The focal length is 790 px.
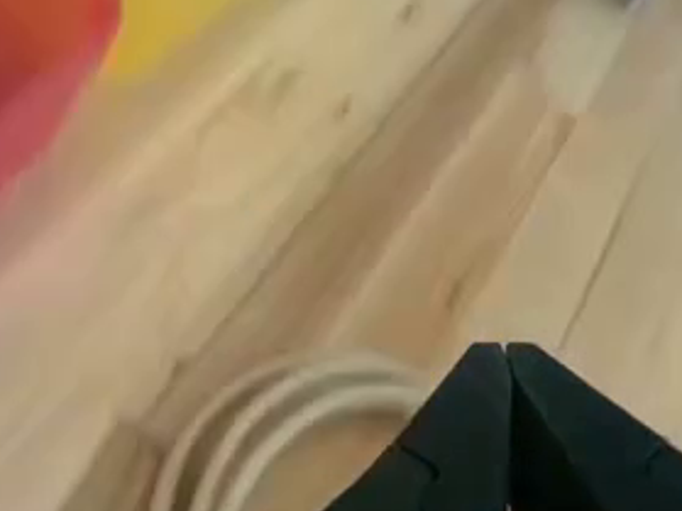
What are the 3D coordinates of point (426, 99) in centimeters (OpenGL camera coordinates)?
(4.1, 7.3, -36.8)

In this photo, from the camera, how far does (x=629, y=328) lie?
14.41 inches

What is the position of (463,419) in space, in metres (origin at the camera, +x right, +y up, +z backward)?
(0.013, -0.017, -0.080)

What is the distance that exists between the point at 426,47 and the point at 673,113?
0.17 m

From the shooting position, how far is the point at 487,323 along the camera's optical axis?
333 mm

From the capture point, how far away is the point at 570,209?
380 mm

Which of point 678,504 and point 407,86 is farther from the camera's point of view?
point 407,86

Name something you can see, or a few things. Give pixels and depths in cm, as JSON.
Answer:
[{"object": "beige coil", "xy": [287, 441], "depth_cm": 27.8}]

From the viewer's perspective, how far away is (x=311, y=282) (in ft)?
1.01

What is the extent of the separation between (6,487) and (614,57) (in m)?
0.37

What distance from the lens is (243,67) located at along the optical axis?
332mm

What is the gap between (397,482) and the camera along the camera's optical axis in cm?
6.7

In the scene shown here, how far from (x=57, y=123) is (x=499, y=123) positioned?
0.21m

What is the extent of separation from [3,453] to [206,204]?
0.353 feet

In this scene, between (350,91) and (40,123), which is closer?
(40,123)

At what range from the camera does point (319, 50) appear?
35.3 cm

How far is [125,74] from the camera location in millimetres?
307

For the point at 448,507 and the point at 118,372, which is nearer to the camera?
the point at 448,507
